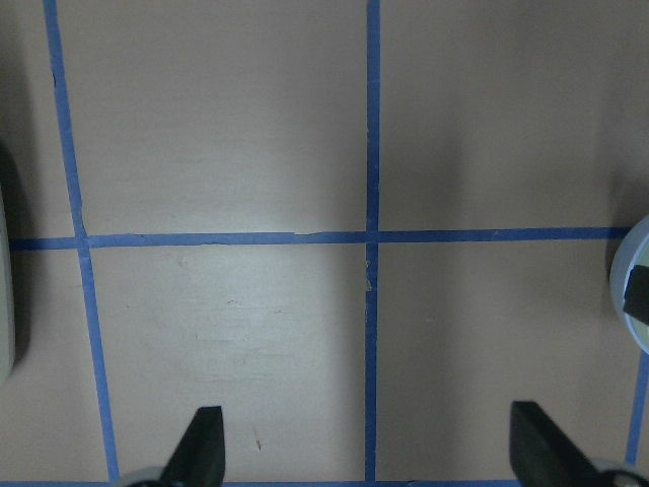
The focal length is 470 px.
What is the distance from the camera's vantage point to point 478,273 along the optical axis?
39.4cm

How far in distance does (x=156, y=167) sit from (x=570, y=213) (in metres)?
0.336

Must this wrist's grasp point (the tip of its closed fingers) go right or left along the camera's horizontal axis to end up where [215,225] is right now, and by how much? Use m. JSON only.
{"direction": "left", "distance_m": 0.104}

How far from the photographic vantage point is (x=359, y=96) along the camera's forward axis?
36.3cm

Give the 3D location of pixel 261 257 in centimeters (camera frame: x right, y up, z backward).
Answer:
(-5.5, -1.0, -39.2)

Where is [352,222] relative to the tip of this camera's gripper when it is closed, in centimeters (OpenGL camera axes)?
(0.8, 7.6, -22.5)

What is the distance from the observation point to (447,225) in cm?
38.5

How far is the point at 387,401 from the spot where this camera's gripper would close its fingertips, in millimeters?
278

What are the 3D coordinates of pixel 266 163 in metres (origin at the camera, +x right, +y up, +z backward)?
(-0.049, 0.065, -0.375)

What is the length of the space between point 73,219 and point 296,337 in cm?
20.9

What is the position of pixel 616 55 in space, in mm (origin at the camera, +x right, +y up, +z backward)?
(218, 144, -354)

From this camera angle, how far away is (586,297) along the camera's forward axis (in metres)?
0.398

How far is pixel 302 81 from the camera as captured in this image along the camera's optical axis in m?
0.360

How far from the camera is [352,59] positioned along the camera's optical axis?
35.6 cm

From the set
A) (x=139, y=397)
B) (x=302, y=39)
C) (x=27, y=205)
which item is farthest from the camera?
(x=139, y=397)

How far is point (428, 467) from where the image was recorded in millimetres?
438

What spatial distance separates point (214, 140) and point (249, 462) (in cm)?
29.3

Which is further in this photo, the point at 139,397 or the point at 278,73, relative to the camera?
the point at 139,397

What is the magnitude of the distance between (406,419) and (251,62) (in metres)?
0.331

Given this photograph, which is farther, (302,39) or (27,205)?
(27,205)

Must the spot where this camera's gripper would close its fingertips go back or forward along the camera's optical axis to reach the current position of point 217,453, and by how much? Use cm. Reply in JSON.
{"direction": "back", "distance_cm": 2.2}

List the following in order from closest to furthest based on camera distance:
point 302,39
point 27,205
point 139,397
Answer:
1. point 302,39
2. point 27,205
3. point 139,397

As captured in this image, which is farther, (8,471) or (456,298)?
(8,471)

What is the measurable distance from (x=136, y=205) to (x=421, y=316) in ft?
0.836

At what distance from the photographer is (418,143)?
370 mm

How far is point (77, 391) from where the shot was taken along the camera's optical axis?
42.3 cm

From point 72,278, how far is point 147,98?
165 mm
